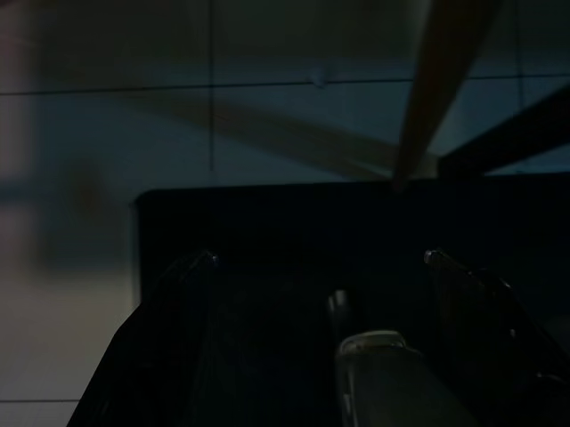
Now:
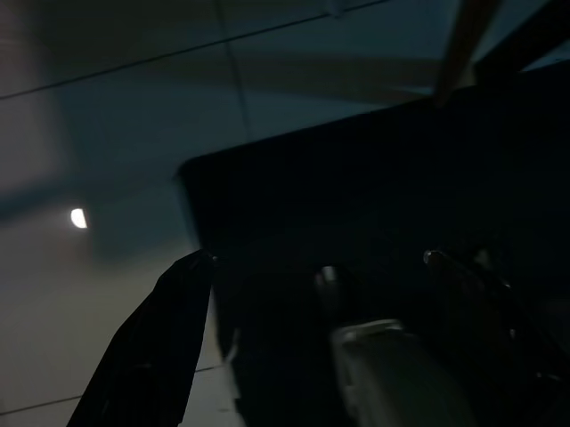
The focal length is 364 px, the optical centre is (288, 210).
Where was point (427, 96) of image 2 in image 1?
[388, 179]
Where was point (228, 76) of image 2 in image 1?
[205, 119]
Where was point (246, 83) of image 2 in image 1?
[220, 130]
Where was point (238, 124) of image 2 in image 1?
[204, 167]
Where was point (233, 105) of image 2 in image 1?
[204, 148]
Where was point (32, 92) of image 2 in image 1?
[16, 93]
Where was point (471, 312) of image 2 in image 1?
on the gripper
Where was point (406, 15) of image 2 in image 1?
[384, 99]
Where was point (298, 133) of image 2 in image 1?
[259, 188]
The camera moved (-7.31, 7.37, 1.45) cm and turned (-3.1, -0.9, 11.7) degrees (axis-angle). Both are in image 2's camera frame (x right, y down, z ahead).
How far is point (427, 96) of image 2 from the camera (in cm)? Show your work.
Match in image 1: (388, 179)
Lens distortion: small
Without the rotation = (388, 179) rotated by (3.1, 0.9, -11.7) degrees = (384, 138)
Disparity in x = 384 - 427 = -43 px
Pixels from centre = 384 - 288 = 96 px
Depth = (focal length * move right - pixels from centre * move ahead) / disparity = (364 * (-7.31) - 96 * 1.45) / (-43) = (-2660.84 - 139.2) / (-43) = -2800.04 / (-43) = 65.1 cm
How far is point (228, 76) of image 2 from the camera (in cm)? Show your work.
Match in image 1: (205, 119)
Lens distortion: small
Without the rotation = (205, 119) rotated by (3.1, 0.9, -11.7) degrees = (191, 117)
Disparity in y = 117 - 76 = 41 px
Pixels from centre = 117 - 210 = -93 px
Depth = (focal length * move down - pixels from centre * move ahead) / disparity = (364 * 7.37 - (-93) * 1.45) / 41 = (2682.68 - (-134.85)) / 41 = 2817.53 / 41 = 68.7 cm
